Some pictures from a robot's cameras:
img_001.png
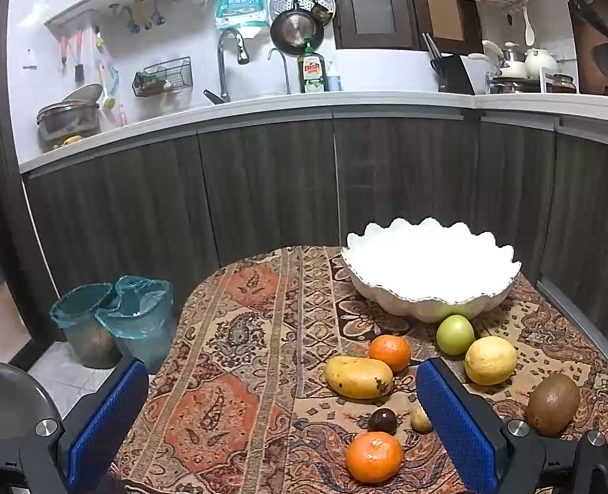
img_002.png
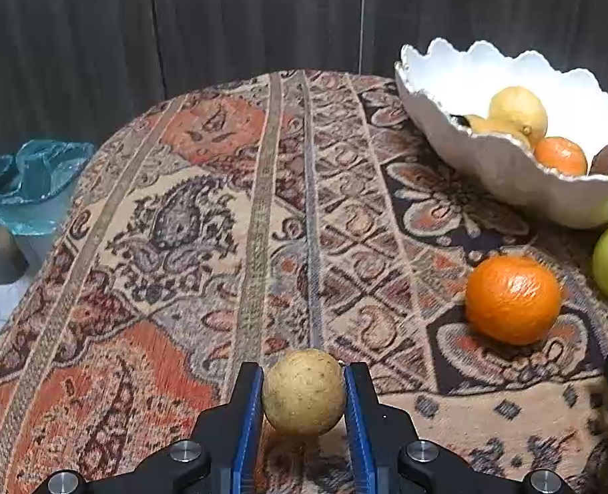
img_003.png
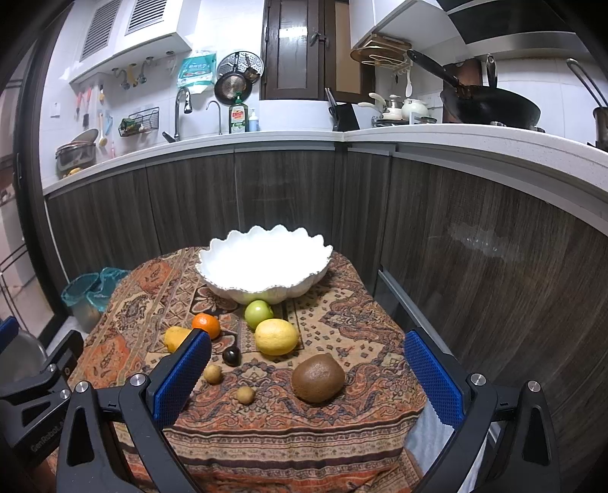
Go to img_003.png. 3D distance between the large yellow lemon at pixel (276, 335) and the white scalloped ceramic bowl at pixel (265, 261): 29.2cm
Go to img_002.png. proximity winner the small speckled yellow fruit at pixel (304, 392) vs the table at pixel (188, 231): the small speckled yellow fruit
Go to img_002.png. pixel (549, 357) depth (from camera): 17.2cm
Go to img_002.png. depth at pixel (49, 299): 19.5cm
